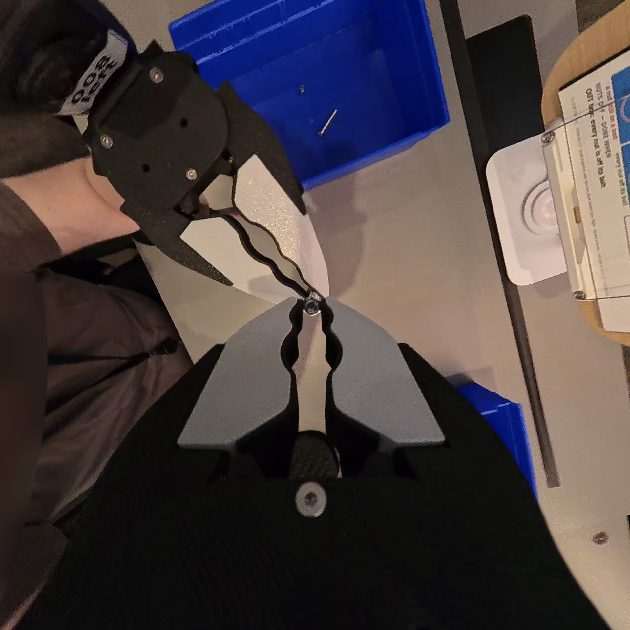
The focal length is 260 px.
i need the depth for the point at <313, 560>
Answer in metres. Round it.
About 0.04 metres from the camera.
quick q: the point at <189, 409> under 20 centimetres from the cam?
Yes
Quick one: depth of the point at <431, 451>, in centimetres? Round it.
Estimated at 6 centimetres.
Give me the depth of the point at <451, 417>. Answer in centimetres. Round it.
The depth is 7 centimetres.
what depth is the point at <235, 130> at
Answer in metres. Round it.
It's roughly 0.14 metres from the lens.
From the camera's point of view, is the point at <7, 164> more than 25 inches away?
Yes
